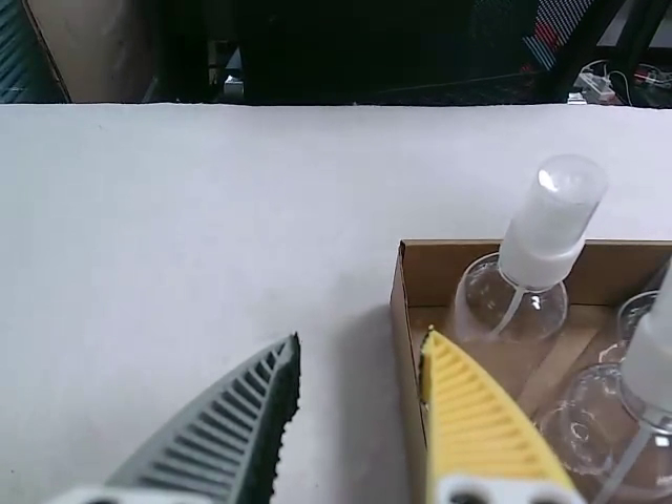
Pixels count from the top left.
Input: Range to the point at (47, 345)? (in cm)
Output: Roughly 26.7 cm
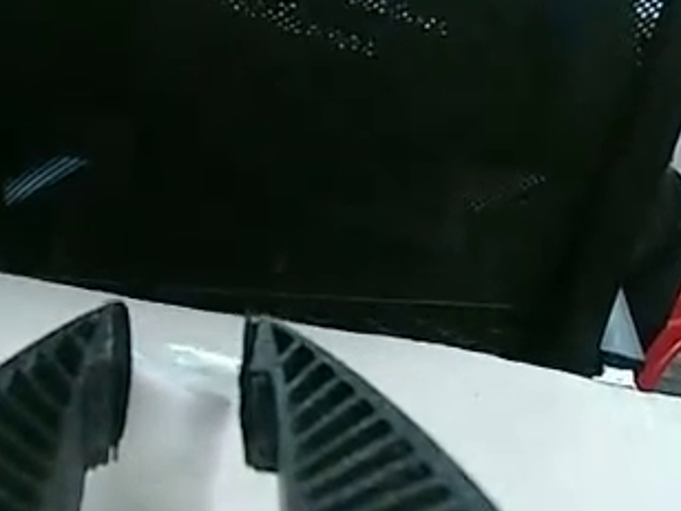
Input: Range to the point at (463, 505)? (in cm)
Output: Roughly 9.8 cm
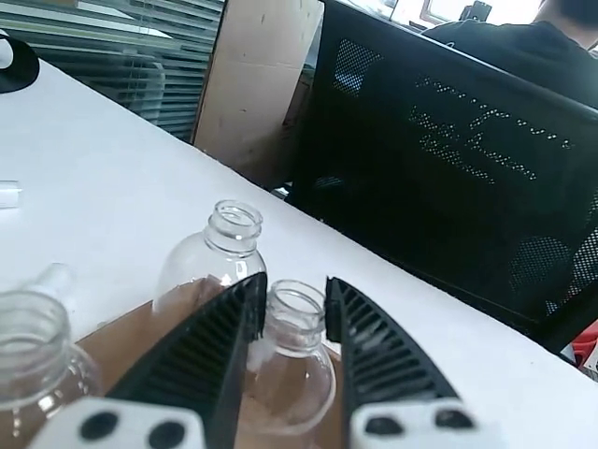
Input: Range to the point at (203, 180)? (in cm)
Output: Roughly 41.9 cm
